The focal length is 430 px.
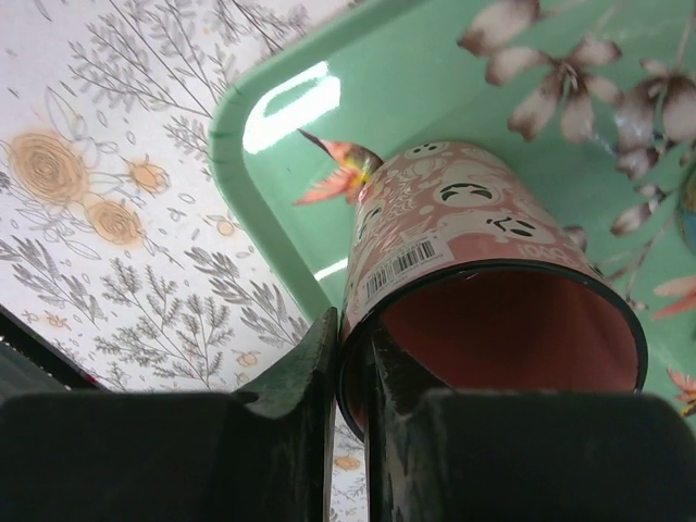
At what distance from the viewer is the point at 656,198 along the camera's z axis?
0.691 feet

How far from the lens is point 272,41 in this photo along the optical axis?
18.9cm

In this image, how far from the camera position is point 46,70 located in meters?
0.200

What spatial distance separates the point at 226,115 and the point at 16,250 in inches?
6.71

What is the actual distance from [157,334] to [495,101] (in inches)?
9.74

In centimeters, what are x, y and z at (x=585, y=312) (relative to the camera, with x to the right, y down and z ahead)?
(7.7, 1.6, 14.0)

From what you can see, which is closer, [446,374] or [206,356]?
[446,374]

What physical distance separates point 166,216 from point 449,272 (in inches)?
7.34

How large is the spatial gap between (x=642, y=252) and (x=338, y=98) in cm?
17.9

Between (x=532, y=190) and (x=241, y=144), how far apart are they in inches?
5.77

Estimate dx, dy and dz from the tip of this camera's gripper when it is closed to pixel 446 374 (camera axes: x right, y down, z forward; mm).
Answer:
(37, 22, 12)

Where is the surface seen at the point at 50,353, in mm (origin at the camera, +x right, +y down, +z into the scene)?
(-216, 63, 302)

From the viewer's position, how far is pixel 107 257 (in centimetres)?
25.4

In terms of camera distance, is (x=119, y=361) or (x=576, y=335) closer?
(x=576, y=335)

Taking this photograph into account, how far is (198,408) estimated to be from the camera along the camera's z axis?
34mm

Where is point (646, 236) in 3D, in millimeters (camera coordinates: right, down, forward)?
(155, -15, 221)

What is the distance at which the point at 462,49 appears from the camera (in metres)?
0.182

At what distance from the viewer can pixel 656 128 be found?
194 mm

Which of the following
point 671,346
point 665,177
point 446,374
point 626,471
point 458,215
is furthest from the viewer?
point 671,346

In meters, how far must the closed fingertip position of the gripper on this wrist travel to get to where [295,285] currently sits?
0.095

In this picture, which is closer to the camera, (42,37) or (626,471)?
(626,471)

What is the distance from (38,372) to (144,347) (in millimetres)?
92

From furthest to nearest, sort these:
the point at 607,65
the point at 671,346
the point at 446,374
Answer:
the point at 671,346
the point at 607,65
the point at 446,374

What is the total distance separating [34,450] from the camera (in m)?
0.031

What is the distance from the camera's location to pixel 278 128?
8.07 inches

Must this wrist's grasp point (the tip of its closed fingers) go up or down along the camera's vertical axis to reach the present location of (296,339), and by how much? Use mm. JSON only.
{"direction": "down", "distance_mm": 29}

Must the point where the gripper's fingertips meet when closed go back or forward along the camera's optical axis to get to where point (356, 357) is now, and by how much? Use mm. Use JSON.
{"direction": "back", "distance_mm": 28}
